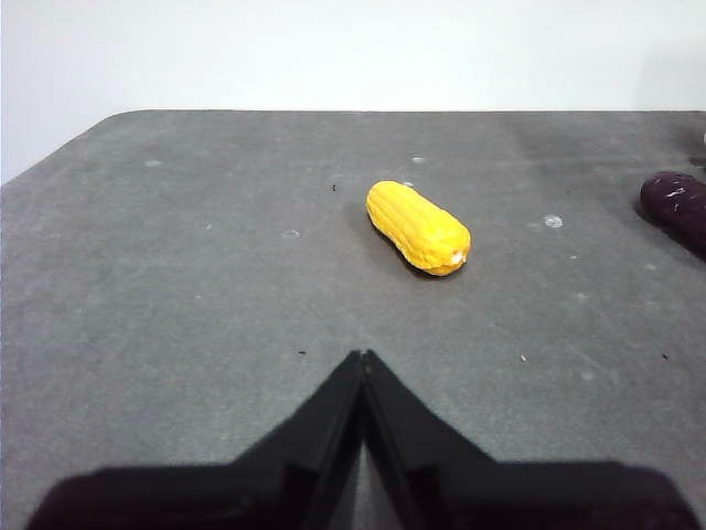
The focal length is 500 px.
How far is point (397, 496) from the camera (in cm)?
7.9
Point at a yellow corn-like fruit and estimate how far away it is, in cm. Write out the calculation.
Location: (427, 234)
Endpoints: (398, 247), (435, 205)
Size in the image = √((435 - 398)² + (247 - 205)²) = 56 px
Real size ≈ 4.4 cm
Depth = focal length × real size / size in the image = 500 × 4.4 / 56 = 39.3 cm
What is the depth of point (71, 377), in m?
0.29
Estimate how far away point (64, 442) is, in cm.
25.4
